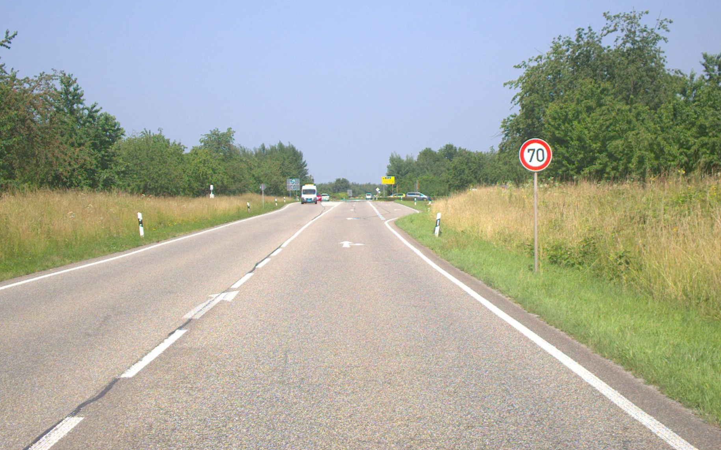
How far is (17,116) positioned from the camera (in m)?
69.8

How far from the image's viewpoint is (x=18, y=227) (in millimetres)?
34700

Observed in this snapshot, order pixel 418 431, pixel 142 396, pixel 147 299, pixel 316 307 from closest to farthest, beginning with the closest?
pixel 418 431 → pixel 142 396 → pixel 316 307 → pixel 147 299

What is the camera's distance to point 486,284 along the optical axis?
77.8ft

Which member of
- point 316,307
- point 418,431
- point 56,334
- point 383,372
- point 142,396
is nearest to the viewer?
point 418,431

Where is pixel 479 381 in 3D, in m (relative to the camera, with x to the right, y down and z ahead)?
(1.00, 1.31, 11.36)

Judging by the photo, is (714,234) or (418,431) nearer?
(418,431)

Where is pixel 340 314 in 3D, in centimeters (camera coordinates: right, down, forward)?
(-26, 118, 1782)

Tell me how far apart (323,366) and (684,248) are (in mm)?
8729

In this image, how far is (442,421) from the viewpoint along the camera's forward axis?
30.7 ft

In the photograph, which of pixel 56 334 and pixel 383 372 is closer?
pixel 383 372

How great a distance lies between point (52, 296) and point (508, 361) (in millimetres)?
10337

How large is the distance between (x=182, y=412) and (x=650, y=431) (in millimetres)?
3285

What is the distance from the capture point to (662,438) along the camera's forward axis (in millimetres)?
8664

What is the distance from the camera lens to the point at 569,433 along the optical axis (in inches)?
354

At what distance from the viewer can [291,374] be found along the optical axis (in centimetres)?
1187

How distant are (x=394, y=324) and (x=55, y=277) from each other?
36.2ft

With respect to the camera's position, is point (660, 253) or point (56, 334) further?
point (660, 253)

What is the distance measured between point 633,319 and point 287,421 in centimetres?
725

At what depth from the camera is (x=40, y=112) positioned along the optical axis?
69.9 metres

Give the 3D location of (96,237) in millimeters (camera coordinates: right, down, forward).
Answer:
(-8277, 401, 42311)

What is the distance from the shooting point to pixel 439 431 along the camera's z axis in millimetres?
8983

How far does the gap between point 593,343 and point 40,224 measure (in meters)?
24.1
